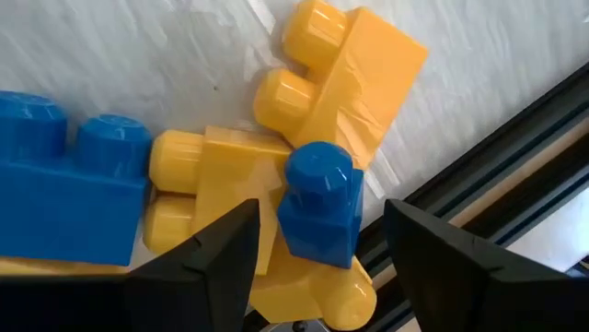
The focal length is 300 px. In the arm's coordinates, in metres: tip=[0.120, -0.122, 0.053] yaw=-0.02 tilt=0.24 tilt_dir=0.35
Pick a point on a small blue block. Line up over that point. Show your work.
Small blue block: pixel (317, 203)
Where the gripper would land: (310, 198)
Gap right in the image ≈ 0.003 m
Gap up in the image ≈ -0.003 m
Image right, in the arm's axes = (cos(yaw), sin(yaw)) = (cos(-0.02), sin(-0.02)) = (1.000, -0.020)
Image up, in the arm's axes = (-sin(yaw), cos(yaw)) = (0.020, 1.000)
Move = gap right × image right + gap up × image up = 0.003 × (1.000, -0.020) + (-0.003) × (0.020, 1.000) = (0.003, -0.003) m
New position = tip + move = (0.120, -0.122) + (0.003, -0.003) = (0.123, -0.125) m
Distance to move = √(0.003² + (-0.003)²) = 0.004 m
Already lined up (within 0.02 m)? 0.004 < 0.02, so yes
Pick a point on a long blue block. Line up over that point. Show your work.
Long blue block: pixel (63, 184)
Where the gripper would land: (310, 198)
Gap right in the image ≈ -0.096 m
Gap up in the image ≈ 0.008 m
Image right, in the arm's axes = (cos(yaw), sin(yaw)) = (cos(-0.02), sin(-0.02)) = (1.000, -0.020)
Image up, in the arm's axes = (-sin(yaw), cos(yaw)) = (0.020, 1.000)
Move = gap right × image right + gap up × image up = -0.096 × (1.000, -0.020) + 0.008 × (0.020, 1.000) = (-0.096, 0.010) m
New position = tip + move = (0.120, -0.122) + (-0.096, 0.010) = (0.024, -0.112) m
Distance to move = √((-0.096)² + 0.010²) = 0.097 m
Already lined up (within 0.02 m)? 0.097 ≥ 0.02, so no
